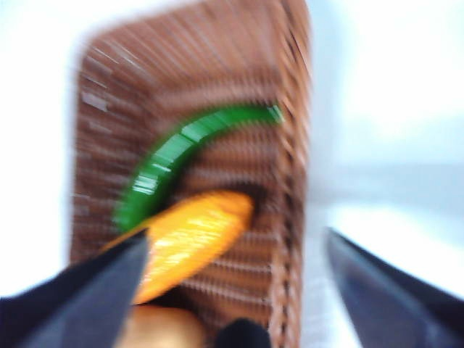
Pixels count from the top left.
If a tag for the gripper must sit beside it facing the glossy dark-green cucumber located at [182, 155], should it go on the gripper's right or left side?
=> left
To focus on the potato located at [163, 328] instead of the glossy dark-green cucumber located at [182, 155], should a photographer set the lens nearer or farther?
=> nearer
